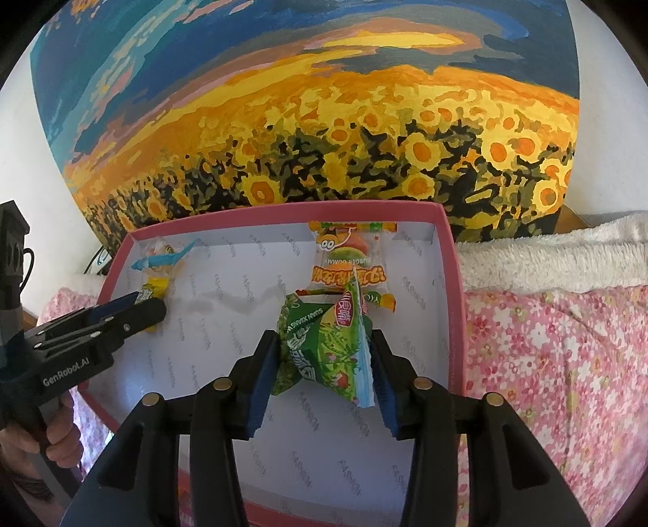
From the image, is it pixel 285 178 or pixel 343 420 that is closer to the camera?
pixel 343 420

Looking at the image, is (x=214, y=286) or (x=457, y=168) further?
(x=214, y=286)

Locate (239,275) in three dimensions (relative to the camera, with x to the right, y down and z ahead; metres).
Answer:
(-0.060, 0.002, 0.168)

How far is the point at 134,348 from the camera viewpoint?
16.2 cm

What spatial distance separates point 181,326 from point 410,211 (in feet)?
0.57

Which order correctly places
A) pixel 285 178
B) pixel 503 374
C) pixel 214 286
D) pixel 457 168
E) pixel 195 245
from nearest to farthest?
1. pixel 503 374
2. pixel 457 168
3. pixel 285 178
4. pixel 214 286
5. pixel 195 245

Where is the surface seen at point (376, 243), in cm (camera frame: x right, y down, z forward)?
(2.9, -1.6, 13.4)

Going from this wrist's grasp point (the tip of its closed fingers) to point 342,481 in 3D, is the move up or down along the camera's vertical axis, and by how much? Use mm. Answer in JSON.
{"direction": "down", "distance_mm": 71}

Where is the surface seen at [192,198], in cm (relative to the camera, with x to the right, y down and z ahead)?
(-10.3, -5.7, 16.7)

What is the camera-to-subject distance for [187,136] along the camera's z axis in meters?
0.13

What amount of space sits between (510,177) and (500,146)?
0.074 ft

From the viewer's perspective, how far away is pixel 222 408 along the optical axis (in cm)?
6.3

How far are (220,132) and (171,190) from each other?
7.1cm

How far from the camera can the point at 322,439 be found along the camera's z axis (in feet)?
0.35

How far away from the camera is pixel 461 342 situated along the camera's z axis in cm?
8.8

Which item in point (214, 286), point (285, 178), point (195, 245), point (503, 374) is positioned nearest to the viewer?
point (503, 374)

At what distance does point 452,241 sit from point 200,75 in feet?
0.55

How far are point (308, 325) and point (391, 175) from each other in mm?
97

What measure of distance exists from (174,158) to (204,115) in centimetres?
4.4

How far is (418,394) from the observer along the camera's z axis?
2.67 inches

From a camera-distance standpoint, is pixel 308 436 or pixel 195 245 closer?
pixel 308 436

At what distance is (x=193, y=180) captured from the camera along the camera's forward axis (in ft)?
0.51

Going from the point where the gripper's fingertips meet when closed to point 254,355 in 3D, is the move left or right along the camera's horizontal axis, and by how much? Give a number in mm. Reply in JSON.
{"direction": "left", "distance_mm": 28}

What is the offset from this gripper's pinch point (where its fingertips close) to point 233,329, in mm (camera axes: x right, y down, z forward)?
(-60, 0, 20)

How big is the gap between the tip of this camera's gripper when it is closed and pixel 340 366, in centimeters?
3.8

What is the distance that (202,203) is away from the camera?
17.0 centimetres

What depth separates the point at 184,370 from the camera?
5.63 inches
